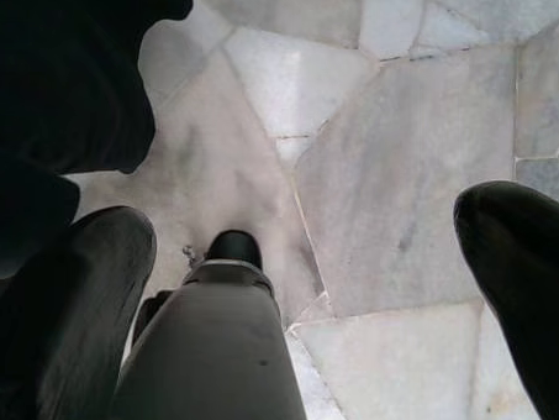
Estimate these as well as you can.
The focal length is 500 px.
The marble floor at 402,179 and the spot at pixel 396,305 sit about 6 in from each other.
Comparing the spot at pixel 460,199 and the marble floor at 402,179, the smaller distance from the camera belongs to the spot at pixel 460,199.
Measured from the camera, the spot at pixel 421,143 is 25 in away.
Measured from the camera, the farther of the spot at pixel 404,346 and the spot at pixel 111,324 is the spot at pixel 404,346.
The spot at pixel 438,35 and the spot at pixel 111,324 are 25 in apart.
Measured in 3D, the distance from the spot at pixel 460,199 to the spot at pixel 421,143 is 22 in.
